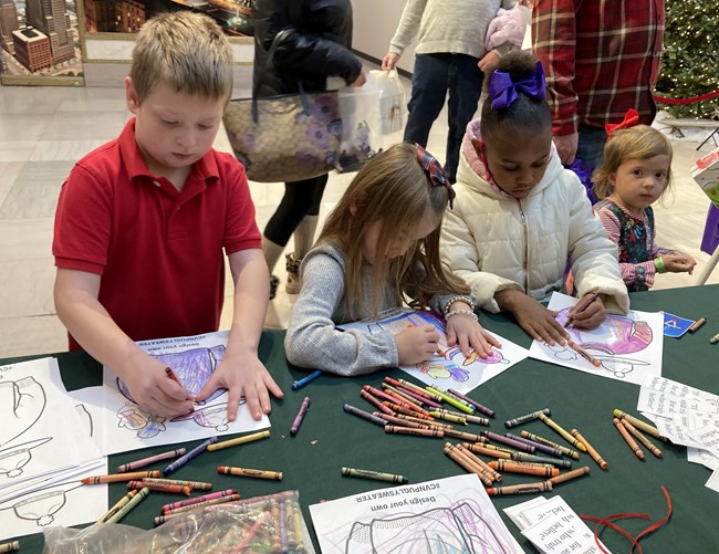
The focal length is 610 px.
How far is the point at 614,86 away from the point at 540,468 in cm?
166

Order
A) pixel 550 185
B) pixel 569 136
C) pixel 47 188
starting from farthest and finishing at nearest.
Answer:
pixel 47 188 > pixel 569 136 > pixel 550 185

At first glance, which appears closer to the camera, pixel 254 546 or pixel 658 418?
pixel 254 546

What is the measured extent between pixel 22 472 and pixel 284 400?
1.32 ft

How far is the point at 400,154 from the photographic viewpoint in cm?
126

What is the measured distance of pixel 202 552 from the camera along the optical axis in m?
0.74

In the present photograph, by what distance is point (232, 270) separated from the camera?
1.33 metres

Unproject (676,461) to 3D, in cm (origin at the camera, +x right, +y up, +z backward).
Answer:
(51, -30, -100)

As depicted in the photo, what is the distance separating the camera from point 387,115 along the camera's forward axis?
7.53 feet

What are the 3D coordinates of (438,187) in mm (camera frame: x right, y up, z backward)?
(161, 183, -1252)

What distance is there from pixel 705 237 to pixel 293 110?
185 centimetres

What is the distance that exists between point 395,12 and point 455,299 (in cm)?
651

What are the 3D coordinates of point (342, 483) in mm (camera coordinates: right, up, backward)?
(-25, -299, -889)

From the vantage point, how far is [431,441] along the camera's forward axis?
99 centimetres

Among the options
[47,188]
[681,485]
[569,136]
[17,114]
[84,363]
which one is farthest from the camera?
[17,114]

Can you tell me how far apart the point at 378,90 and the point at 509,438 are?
1520 millimetres

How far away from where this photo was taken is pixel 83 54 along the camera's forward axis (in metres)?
5.88

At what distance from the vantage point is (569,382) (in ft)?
3.90

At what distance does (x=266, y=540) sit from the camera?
2.49ft

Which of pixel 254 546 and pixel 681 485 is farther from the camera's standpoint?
pixel 681 485

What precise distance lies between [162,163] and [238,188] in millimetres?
176

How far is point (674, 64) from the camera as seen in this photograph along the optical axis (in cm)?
503

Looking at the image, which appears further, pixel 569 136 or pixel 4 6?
pixel 4 6
